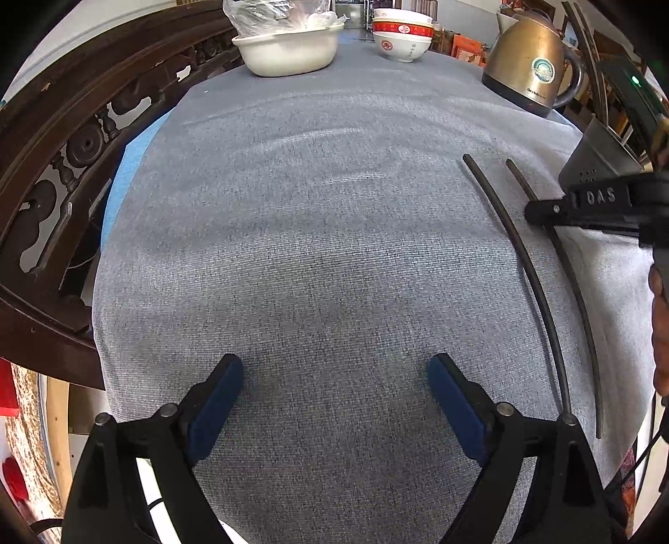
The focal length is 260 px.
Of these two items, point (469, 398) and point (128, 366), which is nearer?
point (469, 398)

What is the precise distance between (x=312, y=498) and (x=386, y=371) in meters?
0.071

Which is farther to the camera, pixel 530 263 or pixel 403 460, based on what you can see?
pixel 530 263

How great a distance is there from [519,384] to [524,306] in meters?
0.050

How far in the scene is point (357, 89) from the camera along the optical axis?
25.4 cm

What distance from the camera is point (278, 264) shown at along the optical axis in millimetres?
143

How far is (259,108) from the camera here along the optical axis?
237mm

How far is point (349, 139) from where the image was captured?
0.198m

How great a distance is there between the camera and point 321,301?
0.434 ft

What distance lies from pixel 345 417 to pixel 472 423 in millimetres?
57

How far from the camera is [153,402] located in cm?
10.2

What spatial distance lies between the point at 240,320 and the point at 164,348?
0.050 meters

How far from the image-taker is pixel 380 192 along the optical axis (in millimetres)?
168

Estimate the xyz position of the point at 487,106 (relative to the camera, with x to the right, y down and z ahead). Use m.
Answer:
(0.228, -0.269, 0.257)

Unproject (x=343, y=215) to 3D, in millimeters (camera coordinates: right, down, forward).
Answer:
(6, -46, 158)

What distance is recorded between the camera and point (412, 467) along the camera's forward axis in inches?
3.64

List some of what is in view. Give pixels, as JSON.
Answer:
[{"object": "white basin", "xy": [289, 55]}, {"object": "golden kettle", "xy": [531, 70]}, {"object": "dark carved wooden rail", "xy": [62, 138]}]

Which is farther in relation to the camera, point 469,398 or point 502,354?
point 502,354
